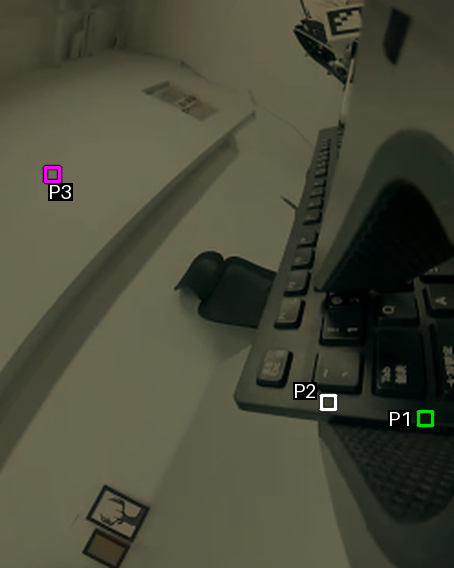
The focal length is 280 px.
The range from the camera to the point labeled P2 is 7 centimetres.
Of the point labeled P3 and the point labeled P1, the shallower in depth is the point labeled P1.
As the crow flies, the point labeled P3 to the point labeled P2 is 118 centimetres.
